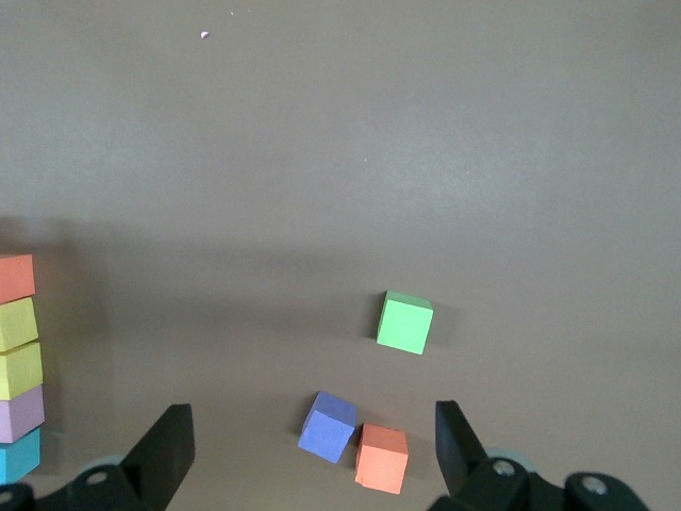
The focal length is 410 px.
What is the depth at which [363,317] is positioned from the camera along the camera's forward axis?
580 mm

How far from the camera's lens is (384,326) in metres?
0.52

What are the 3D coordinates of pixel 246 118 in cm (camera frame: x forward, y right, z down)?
(55.3, -13.0, -18.6)

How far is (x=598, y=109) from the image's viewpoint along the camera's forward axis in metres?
0.53

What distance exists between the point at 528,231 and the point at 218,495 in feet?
1.98

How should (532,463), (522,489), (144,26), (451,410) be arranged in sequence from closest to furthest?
(522,489), (451,410), (144,26), (532,463)

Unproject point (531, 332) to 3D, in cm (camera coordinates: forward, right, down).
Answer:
(57.2, 26.3, 10.5)

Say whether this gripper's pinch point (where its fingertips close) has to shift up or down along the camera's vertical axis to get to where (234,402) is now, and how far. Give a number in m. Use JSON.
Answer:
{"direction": "down", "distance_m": 0.156}

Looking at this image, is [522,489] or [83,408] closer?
[522,489]

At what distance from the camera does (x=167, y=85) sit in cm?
55.2

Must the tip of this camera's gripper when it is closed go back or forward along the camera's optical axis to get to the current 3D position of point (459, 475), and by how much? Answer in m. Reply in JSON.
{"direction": "back", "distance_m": 0.043}

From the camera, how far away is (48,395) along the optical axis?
2.039ft

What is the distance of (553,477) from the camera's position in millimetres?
598

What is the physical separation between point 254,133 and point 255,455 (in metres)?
0.47

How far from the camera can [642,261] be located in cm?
55.2

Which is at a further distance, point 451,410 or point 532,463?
point 532,463

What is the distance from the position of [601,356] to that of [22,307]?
0.82 m

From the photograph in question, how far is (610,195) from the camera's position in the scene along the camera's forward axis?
1.783 feet

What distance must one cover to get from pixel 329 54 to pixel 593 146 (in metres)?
0.37

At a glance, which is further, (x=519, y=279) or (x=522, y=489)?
(x=519, y=279)

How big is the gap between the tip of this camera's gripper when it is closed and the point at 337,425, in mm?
412

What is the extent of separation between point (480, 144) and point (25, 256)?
2.139ft

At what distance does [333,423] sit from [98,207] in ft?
1.45

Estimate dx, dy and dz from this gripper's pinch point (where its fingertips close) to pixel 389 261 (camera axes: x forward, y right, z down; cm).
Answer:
(40.5, 7.6, -5.4)

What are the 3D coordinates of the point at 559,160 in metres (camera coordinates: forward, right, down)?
(0.541, 0.286, -0.128)

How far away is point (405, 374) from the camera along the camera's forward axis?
58.8 cm

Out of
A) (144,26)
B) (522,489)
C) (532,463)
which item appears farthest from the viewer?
(532,463)
